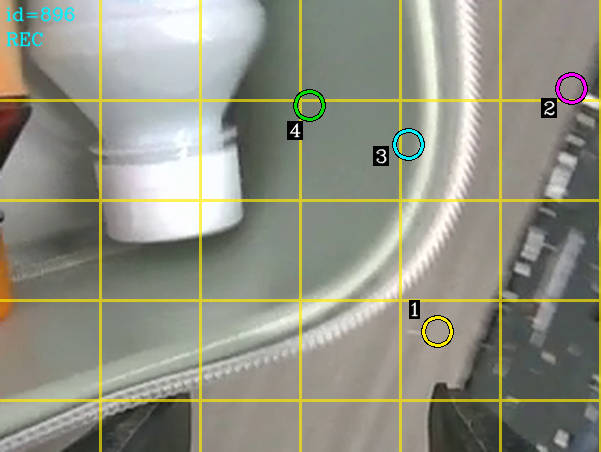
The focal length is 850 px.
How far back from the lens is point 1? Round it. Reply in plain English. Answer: Somewhere near 26 centimeters.
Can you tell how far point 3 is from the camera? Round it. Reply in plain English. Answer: Close to 15 centimeters.
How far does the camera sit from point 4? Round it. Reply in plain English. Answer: Somewhere near 17 centimeters.
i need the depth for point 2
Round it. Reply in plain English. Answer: Its depth is about 27 centimeters.
